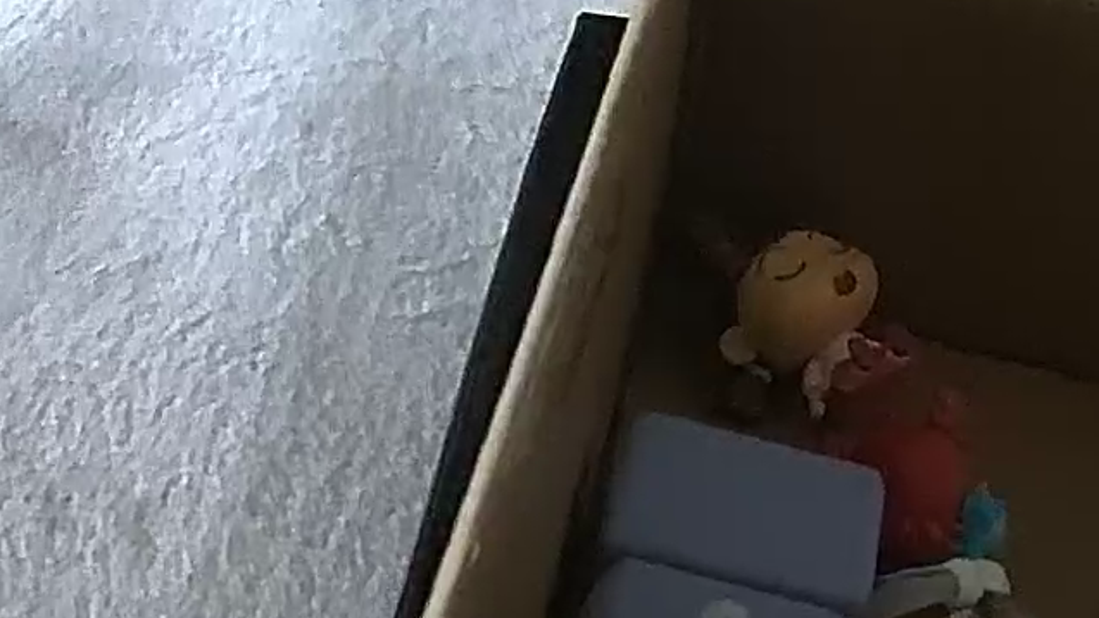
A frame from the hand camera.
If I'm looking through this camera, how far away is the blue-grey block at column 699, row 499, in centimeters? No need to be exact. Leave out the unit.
19
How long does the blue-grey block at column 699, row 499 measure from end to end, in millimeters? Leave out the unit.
41
